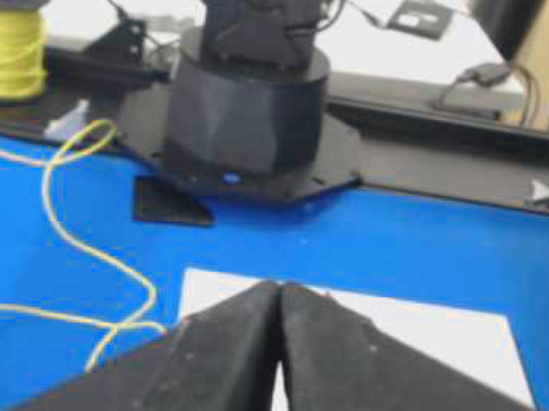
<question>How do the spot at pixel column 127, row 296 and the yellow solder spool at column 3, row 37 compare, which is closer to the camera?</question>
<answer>the spot at pixel column 127, row 296</answer>
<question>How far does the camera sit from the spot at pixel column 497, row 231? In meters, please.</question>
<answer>0.804 m</answer>
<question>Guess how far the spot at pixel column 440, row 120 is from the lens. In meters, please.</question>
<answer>0.940 m</answer>
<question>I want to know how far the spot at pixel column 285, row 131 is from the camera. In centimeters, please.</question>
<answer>74.4 cm</answer>
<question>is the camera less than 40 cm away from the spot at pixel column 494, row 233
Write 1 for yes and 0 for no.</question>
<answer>0</answer>
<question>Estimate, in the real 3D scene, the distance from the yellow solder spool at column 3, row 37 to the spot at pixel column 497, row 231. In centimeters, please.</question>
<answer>42.0 cm</answer>
